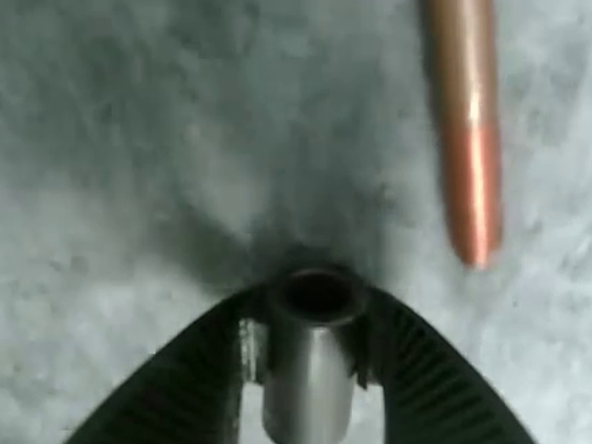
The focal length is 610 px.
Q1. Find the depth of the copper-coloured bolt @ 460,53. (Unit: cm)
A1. 9.0

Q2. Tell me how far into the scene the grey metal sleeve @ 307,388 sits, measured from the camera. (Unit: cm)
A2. 10.9

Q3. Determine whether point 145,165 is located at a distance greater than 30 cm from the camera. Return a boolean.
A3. False

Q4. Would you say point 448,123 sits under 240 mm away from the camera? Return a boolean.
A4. True

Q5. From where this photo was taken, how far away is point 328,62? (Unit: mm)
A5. 100

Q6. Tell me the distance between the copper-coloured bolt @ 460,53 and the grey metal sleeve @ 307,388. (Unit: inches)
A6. 2.4

